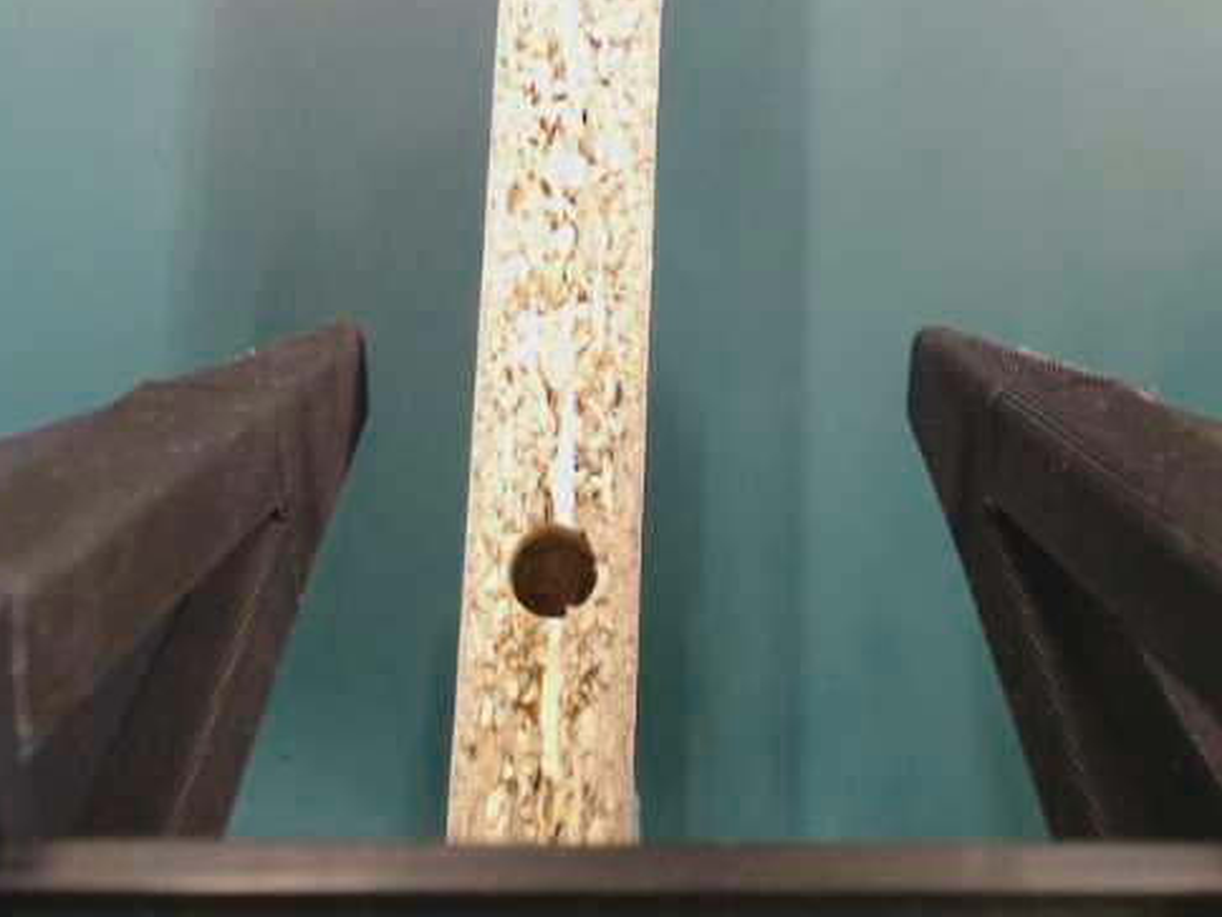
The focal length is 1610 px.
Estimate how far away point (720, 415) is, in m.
0.188
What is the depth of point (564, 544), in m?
0.139
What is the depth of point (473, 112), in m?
0.195
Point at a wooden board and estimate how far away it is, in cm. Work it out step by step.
Position in the image: (571, 210)
Edge pixels: (484, 270), (653, 275)
Span in the image = sqrt((653 - 484)^2 + (275 - 270)^2) = 169 px
Real span: about 1.5 cm
Depth = focal length * real span / span in the image = 1610 * 1.5 / 169 = 14.3 cm
